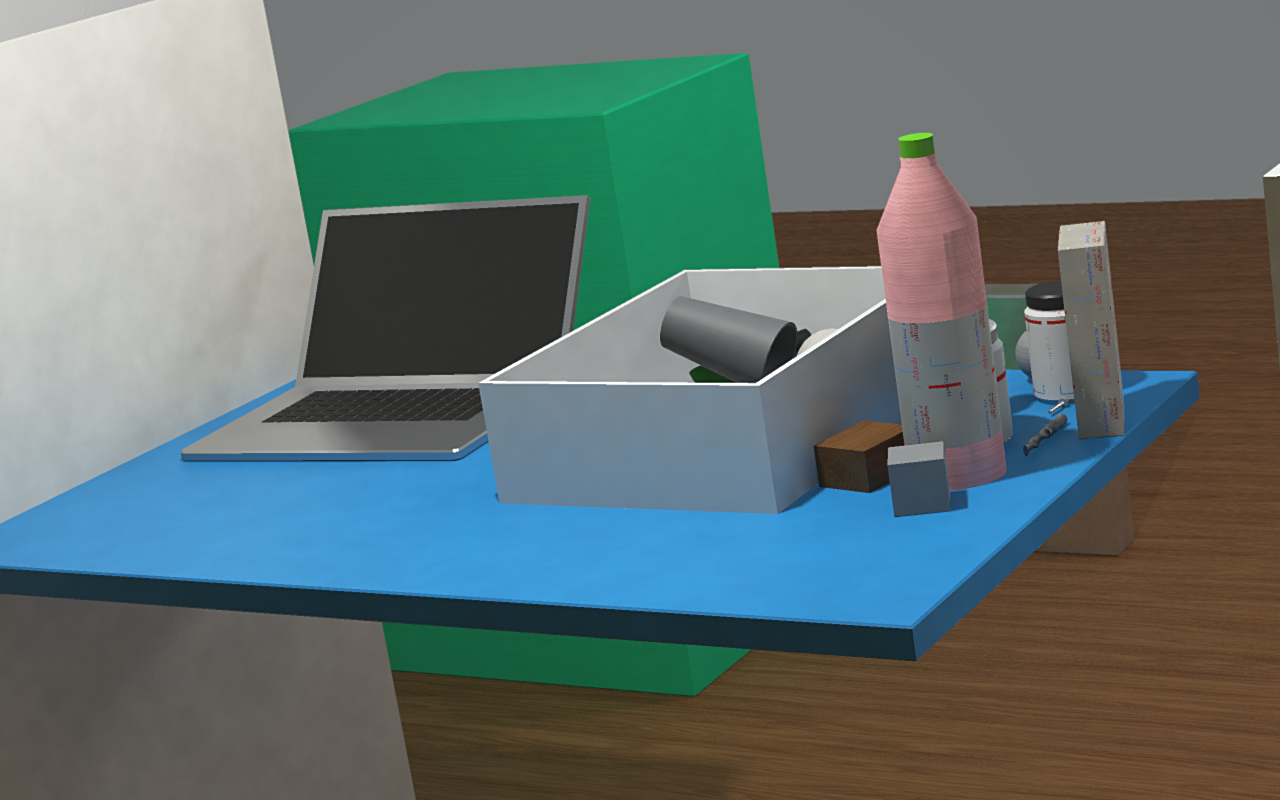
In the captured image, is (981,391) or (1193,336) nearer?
(981,391)

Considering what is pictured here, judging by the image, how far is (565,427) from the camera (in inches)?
93.61

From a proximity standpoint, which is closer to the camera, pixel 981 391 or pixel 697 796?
pixel 981 391

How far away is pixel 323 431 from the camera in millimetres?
2746

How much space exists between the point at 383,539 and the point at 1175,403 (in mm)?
766

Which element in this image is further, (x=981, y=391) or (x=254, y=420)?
(x=254, y=420)

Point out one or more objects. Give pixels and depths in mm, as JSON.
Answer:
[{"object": "box", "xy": [1091, 330], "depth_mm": 2330}, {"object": "cup", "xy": [728, 339], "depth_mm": 2372}]

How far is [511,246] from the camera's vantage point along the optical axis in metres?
2.876

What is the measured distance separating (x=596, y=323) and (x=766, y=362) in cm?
22.7

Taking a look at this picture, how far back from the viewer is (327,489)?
2577 millimetres

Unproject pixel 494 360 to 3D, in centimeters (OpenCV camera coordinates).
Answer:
(-16.1, -4.4, 284.3)

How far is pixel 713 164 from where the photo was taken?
4203 millimetres

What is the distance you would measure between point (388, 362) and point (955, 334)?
870 millimetres

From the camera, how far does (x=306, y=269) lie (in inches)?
120.15

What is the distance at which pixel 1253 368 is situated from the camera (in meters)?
5.457

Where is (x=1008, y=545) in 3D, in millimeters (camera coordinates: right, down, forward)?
(306, 121, 2134)

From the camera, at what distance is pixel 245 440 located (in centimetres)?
275.9

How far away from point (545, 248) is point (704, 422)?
61.0 cm
